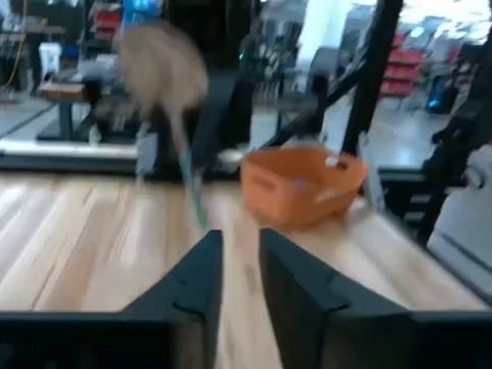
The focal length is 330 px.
- Camera view: the orange bin near x=304, y=194 left or right of the gripper?
- Right
- please estimate depth for the orange bin near x=304, y=194
No need to be exact. Write numbers in words.
- Four hundred sixty millimetres
